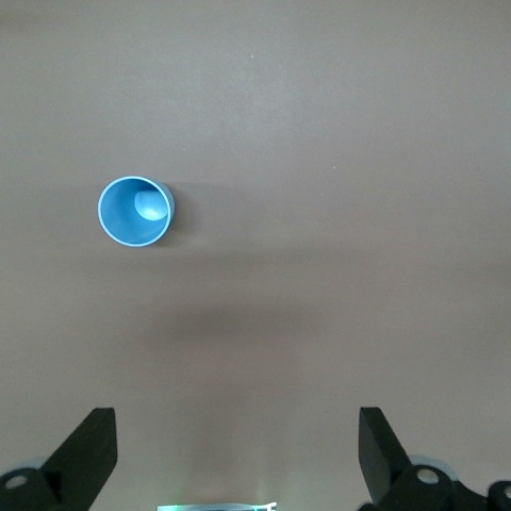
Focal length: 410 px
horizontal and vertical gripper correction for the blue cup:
6.4 inches left, 4.0 inches up
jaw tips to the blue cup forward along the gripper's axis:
15.5 inches
